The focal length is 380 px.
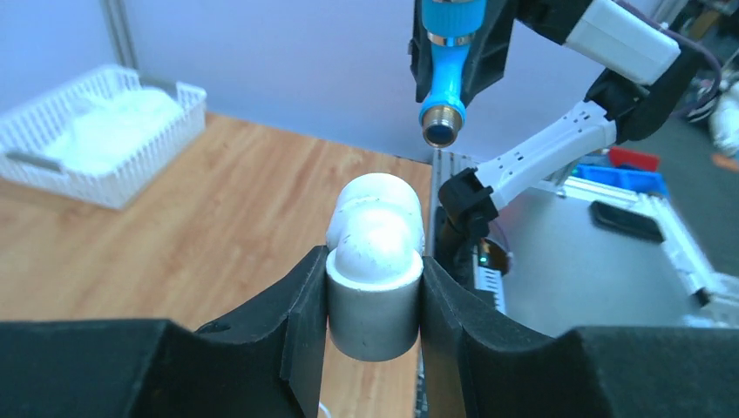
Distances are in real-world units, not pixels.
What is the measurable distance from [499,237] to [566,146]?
230mm

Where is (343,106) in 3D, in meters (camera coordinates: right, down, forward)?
(-0.073, -0.240, 0.849)

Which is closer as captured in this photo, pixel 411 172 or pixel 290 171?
pixel 290 171

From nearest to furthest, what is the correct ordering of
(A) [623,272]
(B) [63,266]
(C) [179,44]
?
(B) [63,266] → (A) [623,272] → (C) [179,44]

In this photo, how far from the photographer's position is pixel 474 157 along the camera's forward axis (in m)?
0.89

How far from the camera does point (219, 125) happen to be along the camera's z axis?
80.1 centimetres

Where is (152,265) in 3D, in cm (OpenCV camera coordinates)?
(-31.7, 7.4, 52.9)

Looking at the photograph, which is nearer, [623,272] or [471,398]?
[471,398]

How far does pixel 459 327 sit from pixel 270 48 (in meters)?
0.84

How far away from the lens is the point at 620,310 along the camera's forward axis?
63.0cm

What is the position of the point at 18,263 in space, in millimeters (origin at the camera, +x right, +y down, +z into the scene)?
(-474, 67, 493)

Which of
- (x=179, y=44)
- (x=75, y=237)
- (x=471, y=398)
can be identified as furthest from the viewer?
(x=179, y=44)

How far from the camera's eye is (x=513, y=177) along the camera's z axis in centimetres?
53.8

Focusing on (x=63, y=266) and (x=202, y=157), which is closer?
(x=63, y=266)

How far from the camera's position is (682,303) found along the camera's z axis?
669 mm

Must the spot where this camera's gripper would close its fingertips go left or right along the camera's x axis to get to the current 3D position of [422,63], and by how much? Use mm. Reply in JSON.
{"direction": "right", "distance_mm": 31}

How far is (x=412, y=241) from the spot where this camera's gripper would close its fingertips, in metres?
0.03

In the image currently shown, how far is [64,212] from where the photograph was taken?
565 millimetres

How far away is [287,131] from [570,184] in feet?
2.18

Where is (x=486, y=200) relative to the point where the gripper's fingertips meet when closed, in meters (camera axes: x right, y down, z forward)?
(0.160, -0.036, 0.394)

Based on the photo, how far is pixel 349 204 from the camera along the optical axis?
0.14m

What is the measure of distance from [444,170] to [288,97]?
1.278 ft

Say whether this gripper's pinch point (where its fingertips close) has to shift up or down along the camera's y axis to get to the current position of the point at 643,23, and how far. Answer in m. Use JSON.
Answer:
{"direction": "up", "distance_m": 0.227}

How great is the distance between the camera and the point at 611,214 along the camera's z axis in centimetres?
80.9

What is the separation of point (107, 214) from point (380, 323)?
619 mm

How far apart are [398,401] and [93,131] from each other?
0.65 m

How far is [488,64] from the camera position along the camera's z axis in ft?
0.93
